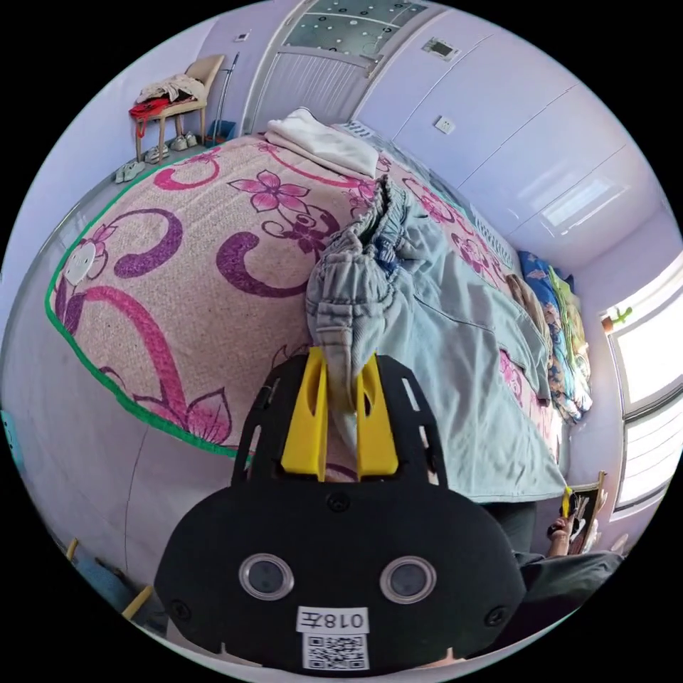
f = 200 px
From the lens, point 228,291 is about 10 in away.
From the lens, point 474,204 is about 55 in away.
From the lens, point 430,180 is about 42 in away.
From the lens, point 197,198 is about 10 in away.
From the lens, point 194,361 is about 8 in away.
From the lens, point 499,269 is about 38 in away.
